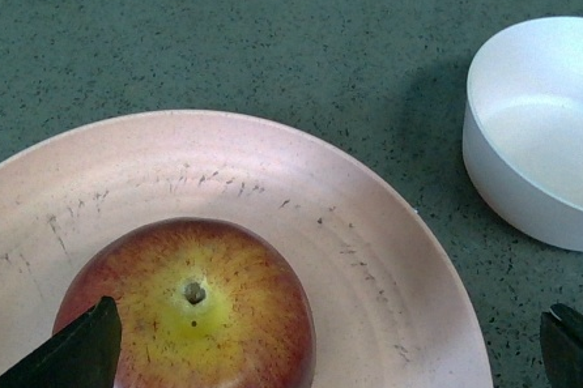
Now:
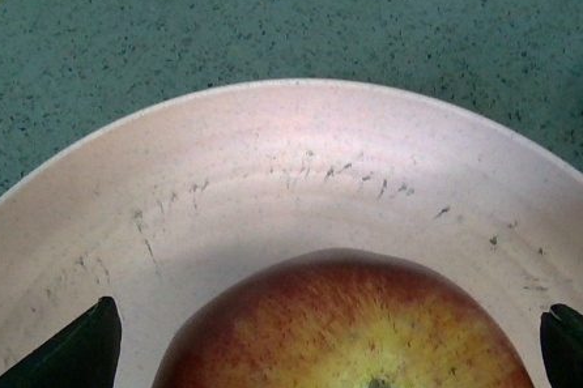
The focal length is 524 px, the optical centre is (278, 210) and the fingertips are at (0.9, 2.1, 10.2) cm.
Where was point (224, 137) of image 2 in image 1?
[119, 156]
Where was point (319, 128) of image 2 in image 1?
[192, 146]
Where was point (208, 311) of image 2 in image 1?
[93, 258]
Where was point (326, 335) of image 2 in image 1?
[160, 257]
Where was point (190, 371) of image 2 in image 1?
[79, 289]
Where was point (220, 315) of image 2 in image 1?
[100, 257]
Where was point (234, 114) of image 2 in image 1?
[126, 138]
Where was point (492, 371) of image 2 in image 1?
[261, 273]
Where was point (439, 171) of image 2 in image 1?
[281, 174]
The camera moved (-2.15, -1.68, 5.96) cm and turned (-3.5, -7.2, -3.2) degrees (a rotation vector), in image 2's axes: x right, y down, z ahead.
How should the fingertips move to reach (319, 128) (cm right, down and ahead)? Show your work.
Match in image 1: (192, 146)
Lens distortion: small
Corrected for the turn = (192, 146) rotated by (3.5, 7.2, 3.2) degrees = (263, 111)
Disparity in x = 263 − 319 = -56 px
Pixels from centre = 263 − 278 = -15 px
Depth = (focal length × move right − pixels from centre × move ahead) ÷ disparity = (524 × (-2.15) − (-15) × 5.96) ÷ (-56) = (-1126.6 − (-89.4)) ÷ (-56) = -1037.2 ÷ (-56) = 18.5 cm
Right of the camera = (x − centre x) × depth ÷ focal length = (319 − 278) × 18.5 ÷ 524 = 1.4 cm
Down from the camera = (y − centre y) × depth ÷ focal length = (128 − 210) × 18.5 ÷ 524 = -2.9 cm
Offset = (right, down, depth) − fingertips = (1.4, -2.9, 18.5) − (0.9, 2.1, 10.2) = (0.5, -5.0, 8.3) cm
If I closed now, would that point be between the fingertips? no
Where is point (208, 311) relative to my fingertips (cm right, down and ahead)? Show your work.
Match in image 1: (93, 258)
Lens distortion: small
Corrected for the turn = (93, 258) rotated by (3.5, 7.2, 3.2) degrees = (163, 217)
Disparity in y = 217 − 311 = -94 px
Pixels from centre = 217 − 210 = 7 px
Depth = (focal length × move down − pixels from centre × move ahead) ÷ disparity = (524 × (-1.68) − 7 × 5.96) ÷ (-94) = (-880.32 − 41.72) ÷ (-94) = -922.04 ÷ (-94) = 9.8 cm
Right of the camera = (x − centre x) × depth ÷ focal length = (208 − 278) × 9.8 ÷ 524 = -1.3 cm
Down from the camera = (y − centre y) × depth ÷ focal length = (311 − 210) × 9.8 ÷ 524 = 1.9 cm
Offset = (right, down, depth) − fingertips = (-1.3, 1.9, 9.8) − (0.9, 2.1, 10.2) = (-2.2, -0.2, -0.4) cm
If I closed now, would that point be between the fingertips? maybe
